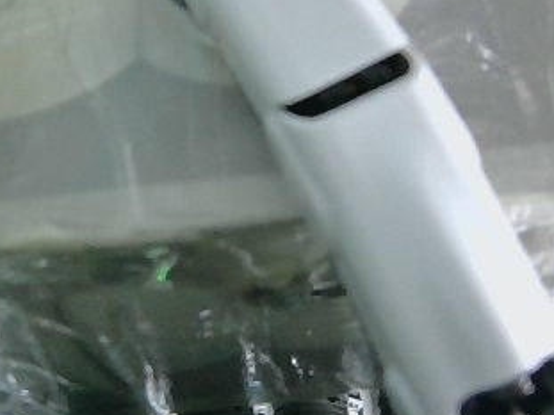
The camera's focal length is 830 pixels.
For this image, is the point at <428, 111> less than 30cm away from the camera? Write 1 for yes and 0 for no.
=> 1
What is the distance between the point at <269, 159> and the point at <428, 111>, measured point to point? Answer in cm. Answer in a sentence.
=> Going straight from the point at <269, 159> to the point at <428, 111> covers 3.4cm.
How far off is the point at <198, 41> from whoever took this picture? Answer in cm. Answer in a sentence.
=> The point at <198, 41> appears at a camera distance of 18.6cm.
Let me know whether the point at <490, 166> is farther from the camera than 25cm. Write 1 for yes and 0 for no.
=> 0
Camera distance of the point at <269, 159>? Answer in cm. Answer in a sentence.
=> In this image, the depth of the point at <269, 159> is roughly 17.3cm.
